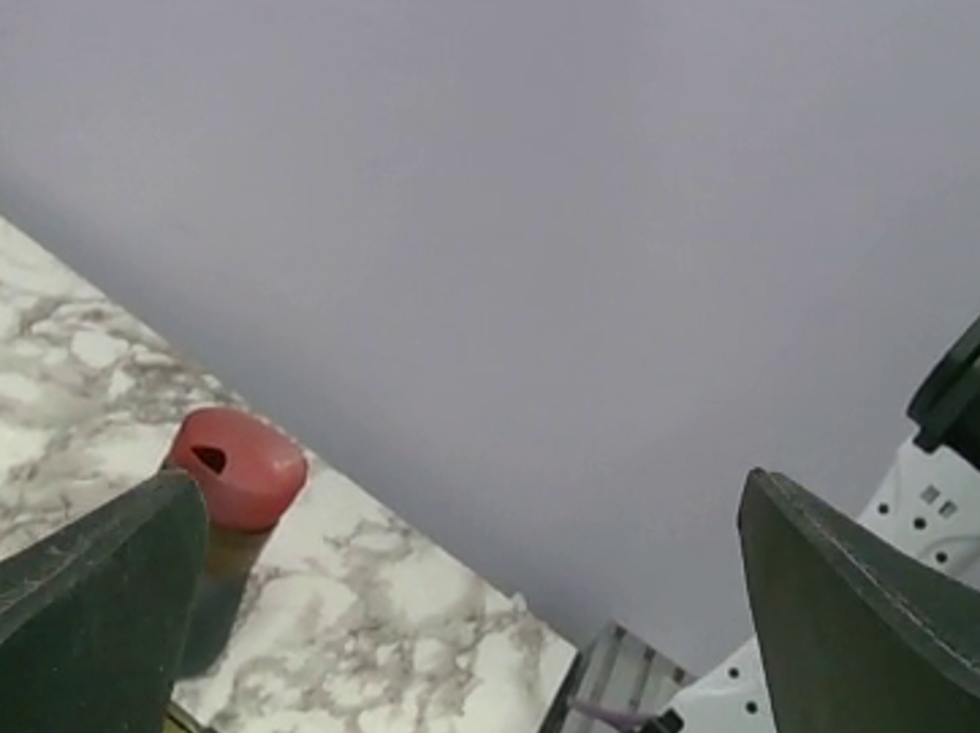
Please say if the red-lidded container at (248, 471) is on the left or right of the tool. That's left.
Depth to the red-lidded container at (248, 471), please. That's 55.8 centimeters.
